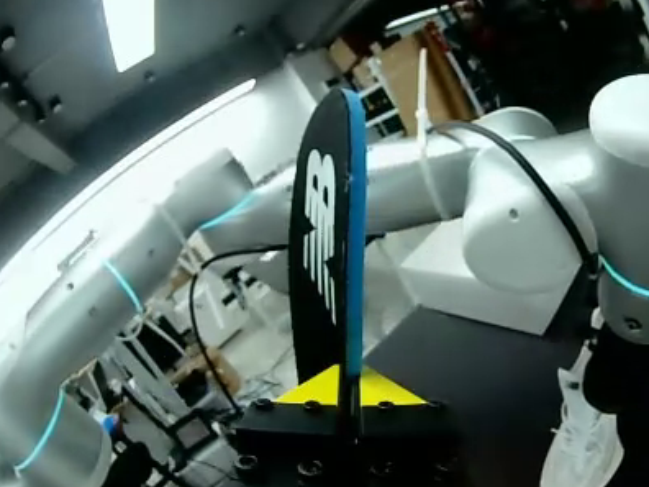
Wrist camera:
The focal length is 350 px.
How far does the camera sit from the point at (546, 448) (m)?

0.371 m

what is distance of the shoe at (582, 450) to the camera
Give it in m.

0.281 m

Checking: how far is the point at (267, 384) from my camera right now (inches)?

92.9 in

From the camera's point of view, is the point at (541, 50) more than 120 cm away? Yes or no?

Yes

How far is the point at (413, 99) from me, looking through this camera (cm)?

337.9 cm

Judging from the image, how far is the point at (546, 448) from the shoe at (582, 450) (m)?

0.104 m

